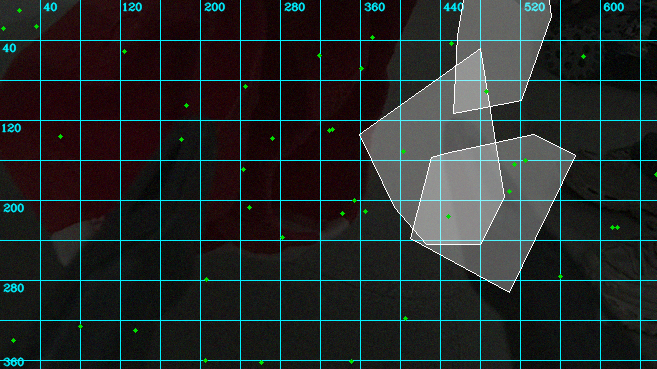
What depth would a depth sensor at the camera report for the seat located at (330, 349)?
375 mm.
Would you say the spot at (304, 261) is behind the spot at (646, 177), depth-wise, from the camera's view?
No.
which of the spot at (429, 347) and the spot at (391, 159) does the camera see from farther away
The spot at (391, 159).
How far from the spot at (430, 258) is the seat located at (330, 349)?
91 mm.
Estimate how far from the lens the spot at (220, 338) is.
391 mm.
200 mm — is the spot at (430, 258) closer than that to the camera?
No.
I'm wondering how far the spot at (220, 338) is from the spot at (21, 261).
162 mm.
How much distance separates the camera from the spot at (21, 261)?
422 mm.
